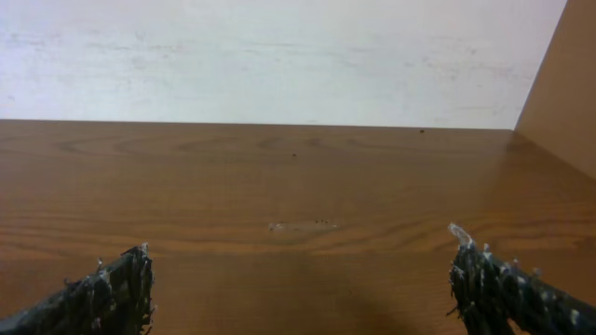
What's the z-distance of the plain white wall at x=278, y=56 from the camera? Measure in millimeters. Roughly 544 mm from the viewpoint.
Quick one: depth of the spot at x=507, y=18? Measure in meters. Looks like 0.556 m.
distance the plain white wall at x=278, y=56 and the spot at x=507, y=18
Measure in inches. Close to 16.9 in.
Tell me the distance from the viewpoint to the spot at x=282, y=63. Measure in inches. 21.7 in, roughly.
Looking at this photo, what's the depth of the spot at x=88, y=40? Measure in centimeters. Depth: 50.0 cm.
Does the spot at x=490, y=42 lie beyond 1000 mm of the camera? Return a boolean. false
